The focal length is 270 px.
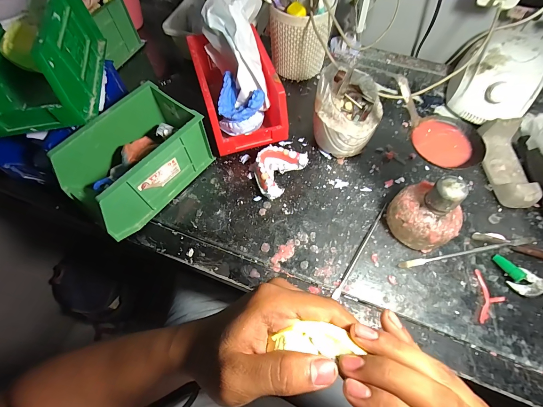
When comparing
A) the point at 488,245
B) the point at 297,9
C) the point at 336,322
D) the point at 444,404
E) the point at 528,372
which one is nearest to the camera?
the point at 444,404

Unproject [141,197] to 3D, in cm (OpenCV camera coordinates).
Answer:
(-15.5, -0.7, 32.4)

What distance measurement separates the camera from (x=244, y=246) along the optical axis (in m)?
0.343

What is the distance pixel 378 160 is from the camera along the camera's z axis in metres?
0.399

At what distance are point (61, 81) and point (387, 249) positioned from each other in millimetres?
403

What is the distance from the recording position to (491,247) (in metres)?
0.330

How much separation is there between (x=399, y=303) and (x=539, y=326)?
0.151 metres

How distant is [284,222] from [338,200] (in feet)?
0.263

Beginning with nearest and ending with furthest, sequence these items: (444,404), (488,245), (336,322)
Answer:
1. (444,404)
2. (336,322)
3. (488,245)

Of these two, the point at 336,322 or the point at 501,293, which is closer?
the point at 336,322

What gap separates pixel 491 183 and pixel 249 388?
40.6 centimetres

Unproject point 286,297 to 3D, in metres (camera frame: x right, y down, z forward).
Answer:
(0.011, 0.065, 0.188)

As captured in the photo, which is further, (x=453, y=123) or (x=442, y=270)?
(x=442, y=270)

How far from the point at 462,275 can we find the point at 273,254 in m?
0.229

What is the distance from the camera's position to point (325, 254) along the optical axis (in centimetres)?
33.6

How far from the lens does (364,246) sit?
1.111ft

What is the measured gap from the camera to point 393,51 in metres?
0.520

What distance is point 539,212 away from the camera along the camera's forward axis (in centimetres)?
35.8

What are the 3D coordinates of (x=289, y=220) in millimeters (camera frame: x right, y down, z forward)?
(23, 23, 356)

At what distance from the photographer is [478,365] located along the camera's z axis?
0.284 meters

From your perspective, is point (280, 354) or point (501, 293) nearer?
point (280, 354)

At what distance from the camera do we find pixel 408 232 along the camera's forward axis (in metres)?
0.313

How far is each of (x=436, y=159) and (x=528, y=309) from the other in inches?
8.19
